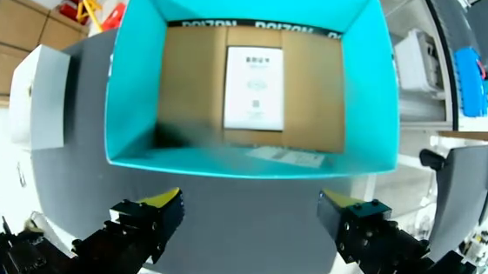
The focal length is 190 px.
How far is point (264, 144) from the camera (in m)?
0.348
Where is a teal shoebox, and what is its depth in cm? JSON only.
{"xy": [252, 160], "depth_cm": 24.8}
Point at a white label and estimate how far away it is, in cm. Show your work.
Pixel: (254, 89)
Opposite edges: (225, 88), (283, 88)
Size in pixels = 283 - 225 = 58 px
True size ≈ 11.0 cm
Depth = focal length * true size / size in pixels = 190 * 11.0 / 58 = 36.0 cm
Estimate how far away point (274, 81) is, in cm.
34.7
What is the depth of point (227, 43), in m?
0.345
